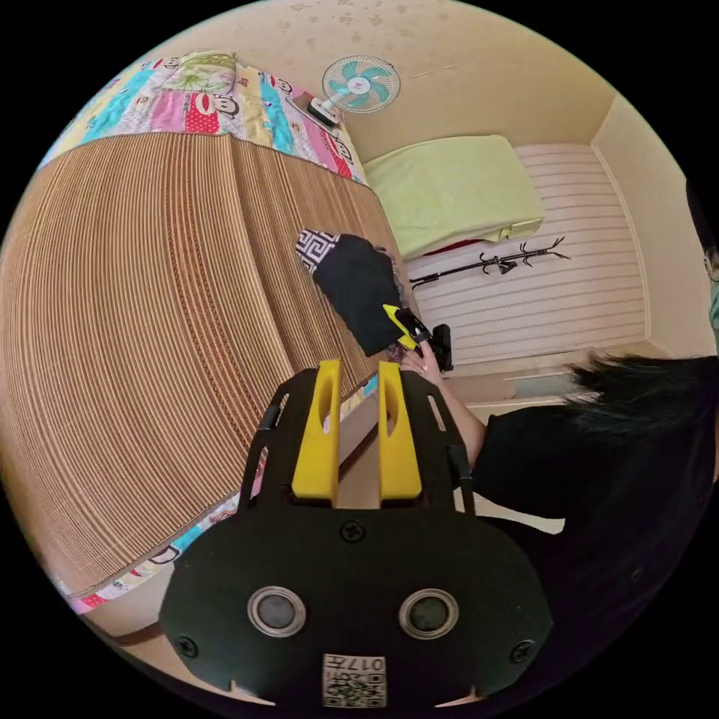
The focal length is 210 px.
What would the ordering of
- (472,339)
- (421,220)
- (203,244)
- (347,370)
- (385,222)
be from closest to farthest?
(203,244) < (347,370) < (385,222) < (421,220) < (472,339)

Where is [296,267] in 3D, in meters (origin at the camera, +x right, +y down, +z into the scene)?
(-0.162, -0.231, 0.455)

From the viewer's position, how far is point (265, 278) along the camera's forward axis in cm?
38.6

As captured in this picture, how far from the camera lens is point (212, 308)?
0.29 metres

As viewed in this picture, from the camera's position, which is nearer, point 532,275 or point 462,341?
point 532,275

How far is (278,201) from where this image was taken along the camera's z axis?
41.3 cm

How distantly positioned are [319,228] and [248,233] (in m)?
0.24

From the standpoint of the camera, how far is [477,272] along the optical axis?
1770mm

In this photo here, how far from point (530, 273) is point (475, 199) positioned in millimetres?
875

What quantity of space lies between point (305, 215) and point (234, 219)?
0.23 metres

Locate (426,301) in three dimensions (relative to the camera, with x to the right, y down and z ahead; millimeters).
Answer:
(672, -688, 2159)

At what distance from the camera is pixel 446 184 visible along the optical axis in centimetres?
129.3

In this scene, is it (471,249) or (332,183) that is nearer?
(332,183)

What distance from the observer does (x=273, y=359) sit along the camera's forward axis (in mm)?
387

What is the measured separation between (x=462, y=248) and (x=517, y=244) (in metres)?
0.56

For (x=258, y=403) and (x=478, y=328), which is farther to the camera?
(x=478, y=328)

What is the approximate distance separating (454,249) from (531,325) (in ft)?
3.60

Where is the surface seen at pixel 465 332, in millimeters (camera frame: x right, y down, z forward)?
(1101, -351, 2126)

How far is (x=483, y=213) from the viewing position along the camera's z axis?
1.31 m

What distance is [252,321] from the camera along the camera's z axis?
0.36 metres

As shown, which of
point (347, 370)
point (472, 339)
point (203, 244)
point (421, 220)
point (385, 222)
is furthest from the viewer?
point (472, 339)

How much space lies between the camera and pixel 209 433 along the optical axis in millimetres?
272

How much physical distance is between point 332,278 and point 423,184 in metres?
1.69
